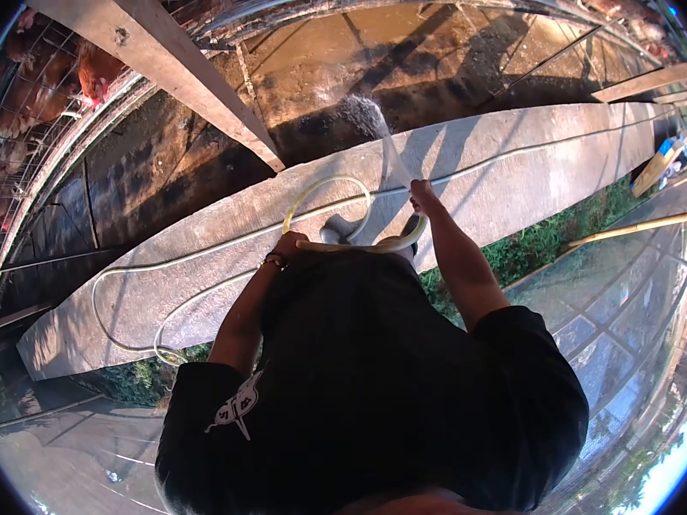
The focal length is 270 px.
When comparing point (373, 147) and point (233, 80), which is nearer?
point (373, 147)

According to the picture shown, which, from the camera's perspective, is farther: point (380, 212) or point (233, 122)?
point (380, 212)

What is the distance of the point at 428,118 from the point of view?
1632mm

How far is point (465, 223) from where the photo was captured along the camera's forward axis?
1.433m

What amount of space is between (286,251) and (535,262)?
233.9 cm

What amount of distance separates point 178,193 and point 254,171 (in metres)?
0.628

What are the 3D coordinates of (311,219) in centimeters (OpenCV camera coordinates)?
(-16.6, -19.2, 134.1)

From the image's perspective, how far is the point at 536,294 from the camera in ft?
5.848

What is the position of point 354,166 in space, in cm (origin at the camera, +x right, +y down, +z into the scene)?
(5.7, -45.8, 128.3)

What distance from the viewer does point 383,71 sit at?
160.4cm

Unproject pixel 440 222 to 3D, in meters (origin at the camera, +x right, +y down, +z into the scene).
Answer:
(0.187, -0.068, 0.485)

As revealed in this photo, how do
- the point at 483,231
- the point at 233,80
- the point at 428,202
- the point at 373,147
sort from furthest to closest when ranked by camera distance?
the point at 233,80 > the point at 483,231 > the point at 373,147 > the point at 428,202

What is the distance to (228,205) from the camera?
129.4cm

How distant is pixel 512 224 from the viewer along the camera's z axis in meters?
1.383

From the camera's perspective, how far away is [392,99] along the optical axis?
5.401ft

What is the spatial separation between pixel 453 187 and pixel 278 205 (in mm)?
960

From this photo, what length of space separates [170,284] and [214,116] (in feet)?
4.156

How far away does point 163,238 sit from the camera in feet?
4.315

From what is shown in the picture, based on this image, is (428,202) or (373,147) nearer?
(428,202)

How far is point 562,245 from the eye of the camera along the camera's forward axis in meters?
2.031

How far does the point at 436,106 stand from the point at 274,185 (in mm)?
1306

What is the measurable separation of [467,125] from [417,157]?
1.201ft

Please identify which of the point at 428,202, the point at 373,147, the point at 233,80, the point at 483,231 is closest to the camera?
the point at 428,202
